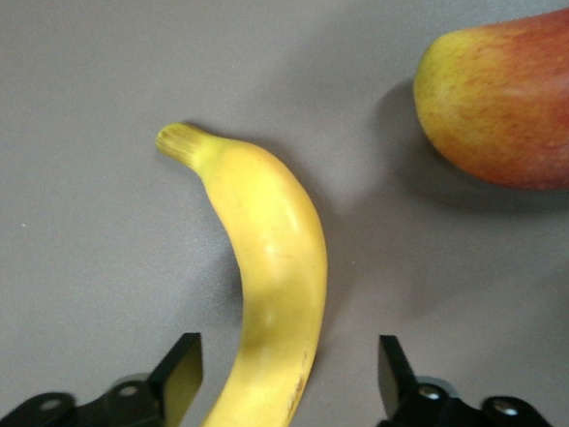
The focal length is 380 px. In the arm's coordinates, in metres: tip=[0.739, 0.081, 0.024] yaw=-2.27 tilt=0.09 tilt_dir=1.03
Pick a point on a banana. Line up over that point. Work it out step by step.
Banana: at (276, 273)
Where the gripper would land: (289, 360)
Gap right in the picture ≈ -0.002 m
Gap up in the picture ≈ 0.041 m
Picture right, in the arm's axes = (cos(yaw), sin(yaw)) = (cos(-2.27), sin(-2.27)) = (-0.644, -0.765)
Picture up, in the arm's axes = (-sin(yaw), cos(yaw)) = (0.765, -0.644)
Move = gap right × picture right + gap up × picture up = -0.002 × (-0.644, -0.765) + 0.041 × (0.765, -0.644) = (0.033, -0.025) m
Target = tip + move = (0.739, 0.081) + (0.033, -0.025) = (0.772, 0.056) m
Length of the move = √(0.033² + (-0.025)²) = 0.041 m
Lined up before the move (within 0.02 m)? 0.041 ≥ 0.02, so no
